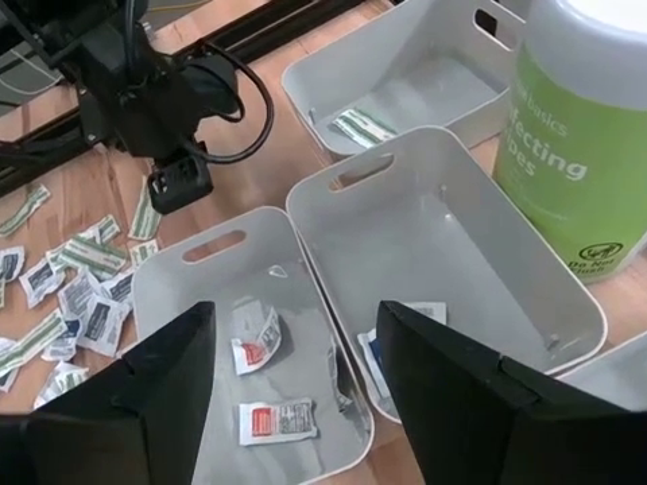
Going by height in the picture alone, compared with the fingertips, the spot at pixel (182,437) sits lower.
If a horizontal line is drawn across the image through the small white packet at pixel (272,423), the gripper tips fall above it.
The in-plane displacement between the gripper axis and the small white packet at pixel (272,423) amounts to 0.003 m left and 0.193 m down.
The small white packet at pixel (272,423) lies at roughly 0.337 m from the camera.
